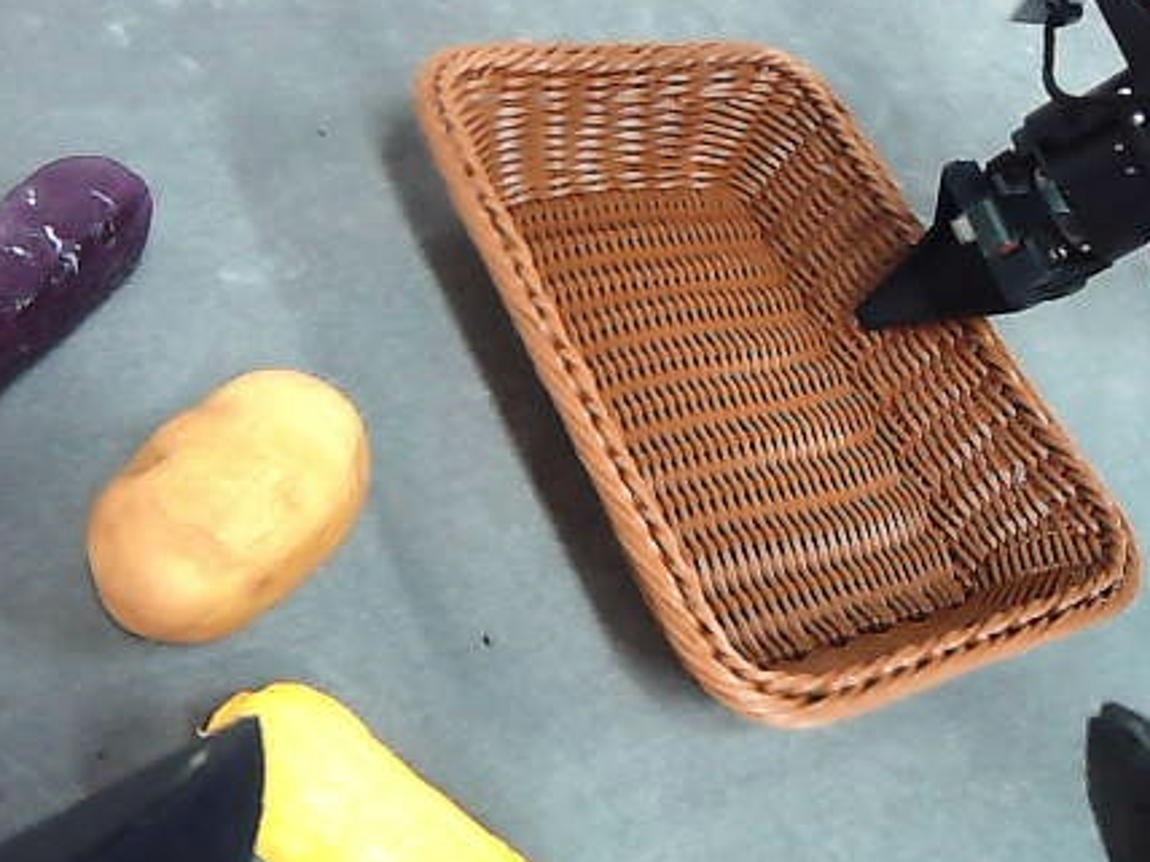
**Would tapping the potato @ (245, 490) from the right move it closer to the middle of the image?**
no

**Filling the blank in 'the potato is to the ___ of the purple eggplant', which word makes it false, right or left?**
left

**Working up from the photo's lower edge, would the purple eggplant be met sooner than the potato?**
no

